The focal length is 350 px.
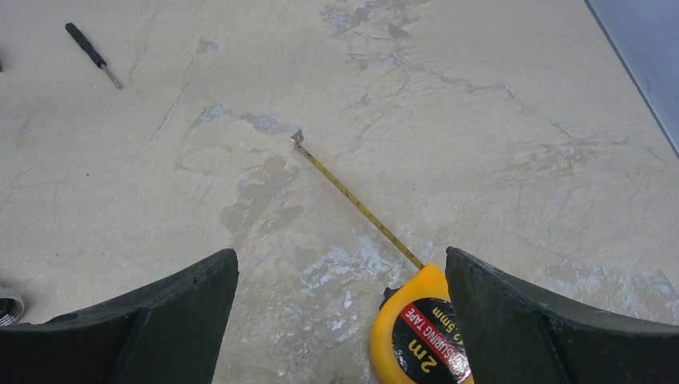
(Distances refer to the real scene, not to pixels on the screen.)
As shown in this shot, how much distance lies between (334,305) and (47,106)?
24.2 centimetres

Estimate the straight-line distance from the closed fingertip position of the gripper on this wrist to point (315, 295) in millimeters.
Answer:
50

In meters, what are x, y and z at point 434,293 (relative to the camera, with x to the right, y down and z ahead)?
(0.043, 0.047, 0.170)

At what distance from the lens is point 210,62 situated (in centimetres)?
26.6

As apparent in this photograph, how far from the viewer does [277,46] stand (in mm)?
277

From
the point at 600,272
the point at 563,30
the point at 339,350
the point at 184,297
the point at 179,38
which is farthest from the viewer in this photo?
the point at 563,30

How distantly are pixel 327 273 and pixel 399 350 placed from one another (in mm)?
57

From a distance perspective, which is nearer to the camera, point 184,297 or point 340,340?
point 184,297

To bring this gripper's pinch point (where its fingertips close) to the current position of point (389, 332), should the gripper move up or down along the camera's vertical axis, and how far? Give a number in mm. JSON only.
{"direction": "down", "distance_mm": 37}

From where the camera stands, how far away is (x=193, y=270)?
4.40 inches

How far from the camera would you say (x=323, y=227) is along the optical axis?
20.6 centimetres

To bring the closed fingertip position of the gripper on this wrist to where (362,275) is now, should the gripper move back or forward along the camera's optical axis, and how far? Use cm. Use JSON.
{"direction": "forward", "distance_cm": 4.5}

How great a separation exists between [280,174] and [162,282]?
0.128 metres

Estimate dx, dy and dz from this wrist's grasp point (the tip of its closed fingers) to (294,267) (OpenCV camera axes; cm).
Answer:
(-2.7, 1.3, 4.6)

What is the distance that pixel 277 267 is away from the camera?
7.64 inches

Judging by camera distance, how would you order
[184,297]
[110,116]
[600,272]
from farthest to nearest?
[110,116], [600,272], [184,297]

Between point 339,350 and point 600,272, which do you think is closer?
point 339,350

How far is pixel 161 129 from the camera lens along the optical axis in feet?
0.770

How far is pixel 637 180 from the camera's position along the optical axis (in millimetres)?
231

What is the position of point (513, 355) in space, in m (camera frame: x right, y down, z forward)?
(0.043, 0.041, 0.089)

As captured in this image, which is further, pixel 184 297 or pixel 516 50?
pixel 516 50

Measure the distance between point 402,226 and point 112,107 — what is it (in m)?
0.216

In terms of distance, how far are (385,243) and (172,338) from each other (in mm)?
133

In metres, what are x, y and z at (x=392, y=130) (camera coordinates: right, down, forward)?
(0.032, -0.046, 0.242)

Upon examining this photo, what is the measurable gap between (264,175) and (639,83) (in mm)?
338

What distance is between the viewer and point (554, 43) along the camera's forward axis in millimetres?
292

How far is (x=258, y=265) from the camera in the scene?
7.65 inches
